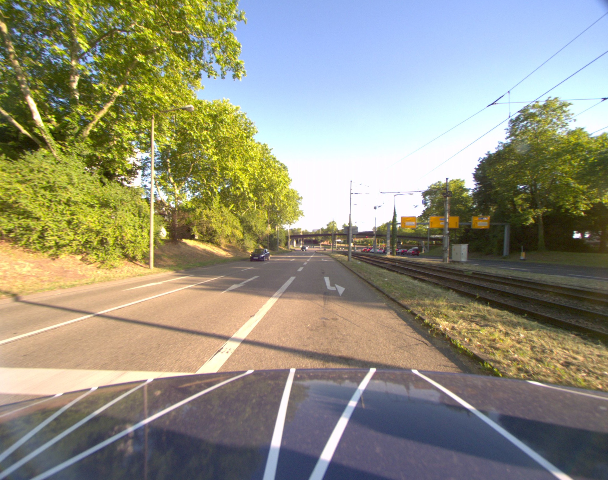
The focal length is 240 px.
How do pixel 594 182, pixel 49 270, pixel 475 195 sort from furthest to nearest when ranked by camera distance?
pixel 475 195 → pixel 594 182 → pixel 49 270

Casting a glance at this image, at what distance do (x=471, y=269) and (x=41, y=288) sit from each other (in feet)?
78.5

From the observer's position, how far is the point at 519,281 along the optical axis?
42.4ft

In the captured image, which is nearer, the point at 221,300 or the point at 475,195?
the point at 221,300

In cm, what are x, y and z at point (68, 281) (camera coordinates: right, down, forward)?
(-1049, 187, 994)

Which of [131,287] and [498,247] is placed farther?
[498,247]

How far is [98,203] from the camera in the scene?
13019mm

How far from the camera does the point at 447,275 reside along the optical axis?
15.2 m

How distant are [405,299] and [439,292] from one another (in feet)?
7.82

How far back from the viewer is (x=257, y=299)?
764cm

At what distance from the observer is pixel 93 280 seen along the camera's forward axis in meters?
10.2

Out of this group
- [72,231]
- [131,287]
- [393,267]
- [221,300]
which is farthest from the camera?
[393,267]

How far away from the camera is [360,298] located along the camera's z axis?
7.92m

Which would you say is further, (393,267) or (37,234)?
(393,267)

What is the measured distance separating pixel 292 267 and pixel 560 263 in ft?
106

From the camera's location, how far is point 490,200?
150ft

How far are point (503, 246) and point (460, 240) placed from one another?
12.1 m

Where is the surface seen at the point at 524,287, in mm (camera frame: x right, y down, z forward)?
(10029, 2200, 11244)

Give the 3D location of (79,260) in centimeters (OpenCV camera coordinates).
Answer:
(-1228, 111, 1231)

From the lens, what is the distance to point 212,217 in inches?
1244

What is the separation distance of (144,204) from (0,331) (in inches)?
504

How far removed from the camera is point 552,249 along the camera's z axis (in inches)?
1482

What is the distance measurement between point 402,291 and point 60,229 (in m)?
15.5
